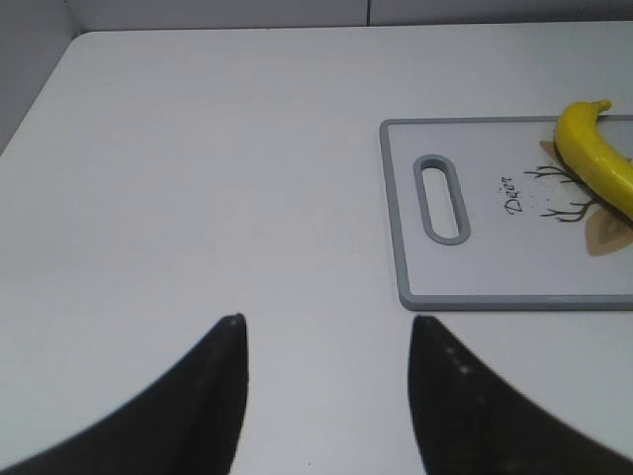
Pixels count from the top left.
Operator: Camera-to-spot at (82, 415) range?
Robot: about 33.5 centimetres
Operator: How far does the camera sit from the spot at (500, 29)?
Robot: about 64.6 centimetres
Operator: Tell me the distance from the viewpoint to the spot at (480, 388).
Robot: about 8.4 centimetres
